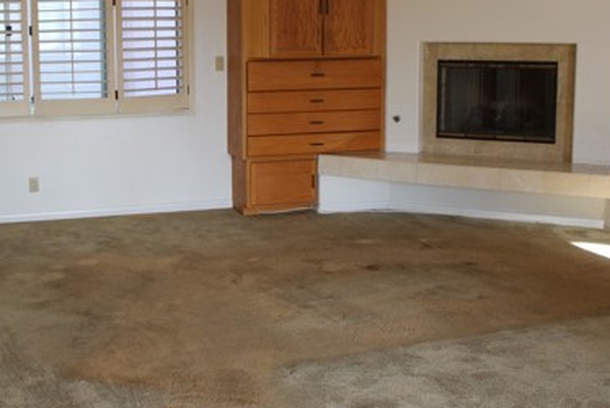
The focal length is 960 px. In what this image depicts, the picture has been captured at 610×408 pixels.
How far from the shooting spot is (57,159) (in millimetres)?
6557

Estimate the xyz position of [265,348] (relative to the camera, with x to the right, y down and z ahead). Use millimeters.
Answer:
(-174, 620, 4174)

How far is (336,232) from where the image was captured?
20.8ft

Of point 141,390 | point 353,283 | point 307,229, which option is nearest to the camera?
point 141,390

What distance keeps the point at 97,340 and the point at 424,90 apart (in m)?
3.48

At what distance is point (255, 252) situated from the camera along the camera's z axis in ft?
19.0

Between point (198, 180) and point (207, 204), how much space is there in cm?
19

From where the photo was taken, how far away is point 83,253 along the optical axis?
573 centimetres

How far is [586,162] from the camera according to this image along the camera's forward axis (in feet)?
21.3

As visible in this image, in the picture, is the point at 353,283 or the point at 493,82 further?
the point at 493,82

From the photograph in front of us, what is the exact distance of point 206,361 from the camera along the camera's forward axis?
13.2 feet

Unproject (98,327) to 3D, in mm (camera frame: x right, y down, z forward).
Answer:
(-955, 570, 4428)

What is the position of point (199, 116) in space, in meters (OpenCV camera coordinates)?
(-0.76, -0.63, 6.87)

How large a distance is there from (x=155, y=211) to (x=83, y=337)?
2616 mm

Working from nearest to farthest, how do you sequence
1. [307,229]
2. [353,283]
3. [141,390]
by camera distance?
[141,390], [353,283], [307,229]

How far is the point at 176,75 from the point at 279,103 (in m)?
0.76

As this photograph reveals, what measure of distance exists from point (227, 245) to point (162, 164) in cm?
117

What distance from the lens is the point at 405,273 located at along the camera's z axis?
17.7ft

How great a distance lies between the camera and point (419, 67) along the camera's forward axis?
6.86m

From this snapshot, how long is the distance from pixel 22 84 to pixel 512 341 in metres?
3.78

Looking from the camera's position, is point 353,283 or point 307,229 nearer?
point 353,283

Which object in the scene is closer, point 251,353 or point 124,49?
point 251,353

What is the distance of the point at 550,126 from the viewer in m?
6.63
